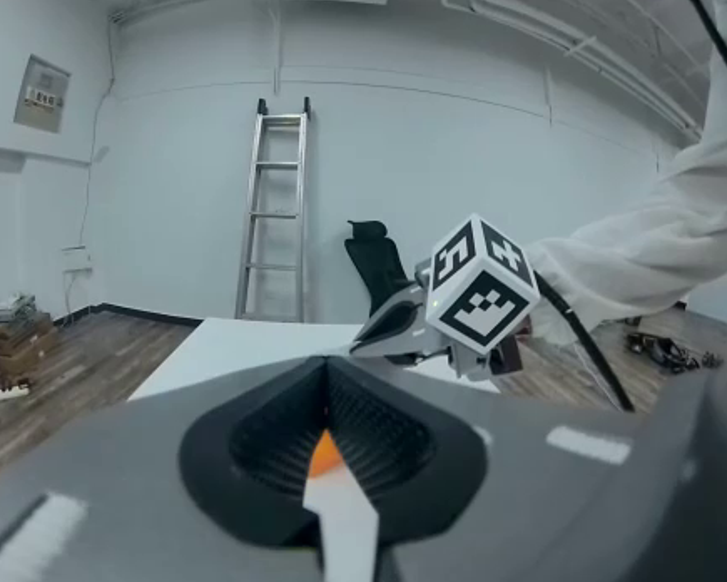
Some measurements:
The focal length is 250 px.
[request] Which sits closer to the camera, the metal ladder located at (276, 214) or pixel (361, 320), in this frame?
[reply] the metal ladder located at (276, 214)
[request] Give the 3D distance separating pixel (196, 198) and the metal ladder located at (276, 214).
[reply] 0.68 m
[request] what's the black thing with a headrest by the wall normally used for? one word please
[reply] sitting
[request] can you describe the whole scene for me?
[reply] a gripper with dark, textured jaws fills the front of the view, and another gripper with a marker cube on it is just beyond, near an arm in a loose white sleeve or cover. behind them are a white table, a black chair and a ladder leaning on a pale wall. the floor looks like wood, with some clutter on either side.
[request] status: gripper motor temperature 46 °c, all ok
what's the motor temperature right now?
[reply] 46 °c
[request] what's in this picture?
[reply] a wide-angle view past a gripper's dark jaws into a plain room, with a white table, a ladder against the wall and a second gripper carrying a cube of black and white markers.
